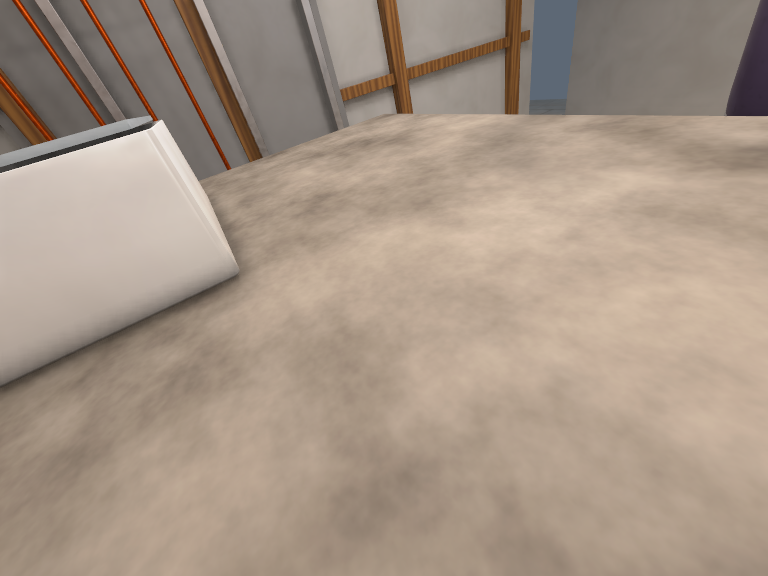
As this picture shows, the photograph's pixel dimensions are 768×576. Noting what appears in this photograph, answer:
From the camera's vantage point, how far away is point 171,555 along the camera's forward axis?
0.680 feet

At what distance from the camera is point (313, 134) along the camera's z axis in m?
2.136

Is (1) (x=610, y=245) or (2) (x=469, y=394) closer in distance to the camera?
(2) (x=469, y=394)

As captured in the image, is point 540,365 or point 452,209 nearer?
point 540,365

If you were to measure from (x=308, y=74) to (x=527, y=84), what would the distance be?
7.256ft

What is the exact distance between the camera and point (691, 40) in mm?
2511

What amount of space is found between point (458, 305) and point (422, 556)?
0.702 ft

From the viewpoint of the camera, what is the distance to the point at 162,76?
1.634 metres

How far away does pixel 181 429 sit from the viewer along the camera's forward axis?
28.7 centimetres

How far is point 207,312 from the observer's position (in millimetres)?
436

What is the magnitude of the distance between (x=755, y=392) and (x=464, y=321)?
0.656 feet

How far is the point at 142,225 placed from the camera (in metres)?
0.407

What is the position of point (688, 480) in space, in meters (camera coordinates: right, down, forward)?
(0.175, 0.111, 0.178)

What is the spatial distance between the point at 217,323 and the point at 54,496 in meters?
0.205

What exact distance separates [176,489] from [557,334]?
1.114 ft

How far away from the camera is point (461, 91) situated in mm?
2653

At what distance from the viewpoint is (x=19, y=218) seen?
1.138ft

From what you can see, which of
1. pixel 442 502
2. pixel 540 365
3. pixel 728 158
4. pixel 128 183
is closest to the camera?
pixel 442 502

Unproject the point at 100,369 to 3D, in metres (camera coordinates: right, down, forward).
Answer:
(-0.355, 0.102, 0.388)

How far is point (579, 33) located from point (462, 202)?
3.977 metres

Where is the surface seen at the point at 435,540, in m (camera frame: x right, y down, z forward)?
(0.030, 0.149, 0.182)

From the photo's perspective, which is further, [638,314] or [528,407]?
[638,314]

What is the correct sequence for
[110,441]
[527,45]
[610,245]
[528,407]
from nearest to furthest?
[528,407] < [110,441] < [610,245] < [527,45]
